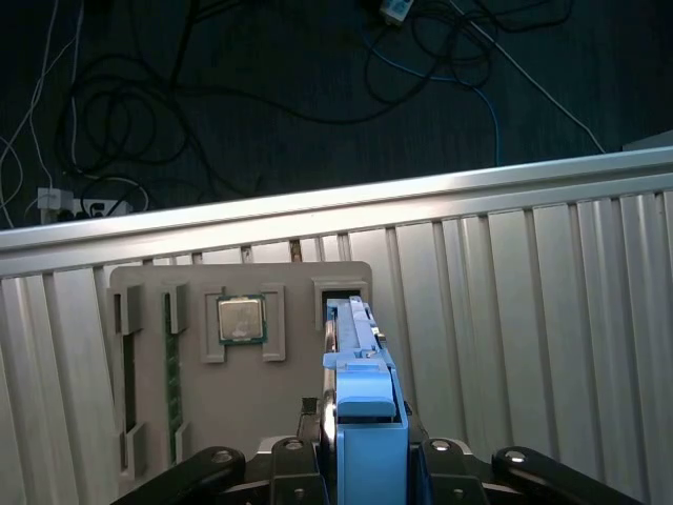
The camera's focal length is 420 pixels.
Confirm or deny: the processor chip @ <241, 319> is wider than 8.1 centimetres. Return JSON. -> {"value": false}
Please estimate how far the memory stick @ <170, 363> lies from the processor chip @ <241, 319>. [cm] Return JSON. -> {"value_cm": 6.3}
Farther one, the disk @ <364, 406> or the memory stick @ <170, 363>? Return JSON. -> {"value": "memory stick"}
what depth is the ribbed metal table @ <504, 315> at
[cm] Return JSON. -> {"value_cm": 35.4}
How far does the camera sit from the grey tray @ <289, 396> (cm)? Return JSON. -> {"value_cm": 33.4}
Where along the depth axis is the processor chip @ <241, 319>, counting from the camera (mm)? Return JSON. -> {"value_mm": 321}
